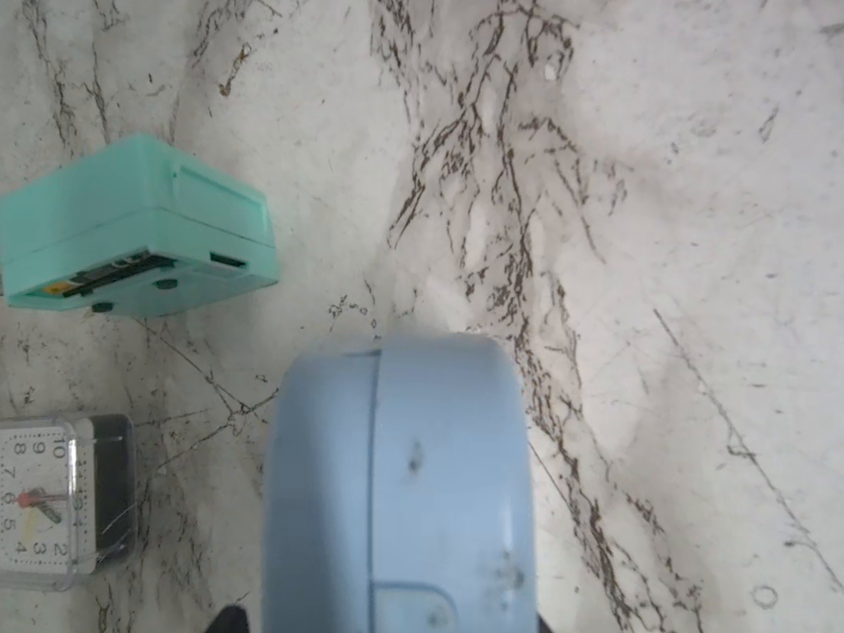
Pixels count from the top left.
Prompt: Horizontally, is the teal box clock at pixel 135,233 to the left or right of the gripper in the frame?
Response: left

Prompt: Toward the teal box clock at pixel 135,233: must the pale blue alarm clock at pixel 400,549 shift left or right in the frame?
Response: left

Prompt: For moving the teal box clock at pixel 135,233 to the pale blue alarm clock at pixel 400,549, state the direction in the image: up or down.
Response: down

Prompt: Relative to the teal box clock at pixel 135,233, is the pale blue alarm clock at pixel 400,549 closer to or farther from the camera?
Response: closer

